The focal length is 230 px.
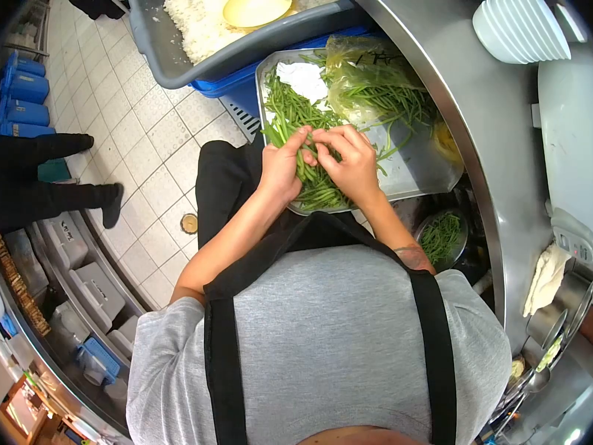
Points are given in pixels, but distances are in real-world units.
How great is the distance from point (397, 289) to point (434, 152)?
0.412 metres

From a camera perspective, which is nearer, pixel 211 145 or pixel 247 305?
pixel 247 305

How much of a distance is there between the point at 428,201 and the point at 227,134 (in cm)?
102.8

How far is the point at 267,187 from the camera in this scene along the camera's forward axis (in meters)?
0.307

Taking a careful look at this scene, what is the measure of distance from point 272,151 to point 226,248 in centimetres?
15.3

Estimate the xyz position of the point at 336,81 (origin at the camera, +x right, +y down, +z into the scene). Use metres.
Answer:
(0.074, -0.267, 0.369)

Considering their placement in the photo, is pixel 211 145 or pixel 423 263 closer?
pixel 423 263

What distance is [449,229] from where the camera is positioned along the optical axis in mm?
885

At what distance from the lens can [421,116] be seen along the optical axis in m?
0.427

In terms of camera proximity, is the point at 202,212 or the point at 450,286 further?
the point at 202,212

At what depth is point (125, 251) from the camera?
1.062 m

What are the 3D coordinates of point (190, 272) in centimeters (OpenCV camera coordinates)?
(-16.1, 7.6, 31.6)

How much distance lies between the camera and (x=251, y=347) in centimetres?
16.9

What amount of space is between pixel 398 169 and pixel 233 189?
36.8cm

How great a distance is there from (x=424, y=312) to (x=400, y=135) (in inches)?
16.05

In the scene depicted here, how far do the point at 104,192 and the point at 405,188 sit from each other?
1.404 meters

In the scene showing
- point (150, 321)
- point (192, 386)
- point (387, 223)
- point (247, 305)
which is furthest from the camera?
point (387, 223)

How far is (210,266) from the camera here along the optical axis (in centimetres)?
31.2

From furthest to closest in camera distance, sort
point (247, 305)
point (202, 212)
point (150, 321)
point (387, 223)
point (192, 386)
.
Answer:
point (202, 212), point (387, 223), point (150, 321), point (247, 305), point (192, 386)

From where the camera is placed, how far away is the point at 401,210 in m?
1.115

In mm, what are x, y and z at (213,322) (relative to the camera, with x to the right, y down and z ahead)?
(-73, 86, 177)

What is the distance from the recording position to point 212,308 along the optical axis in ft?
0.621

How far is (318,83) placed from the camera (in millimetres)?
396
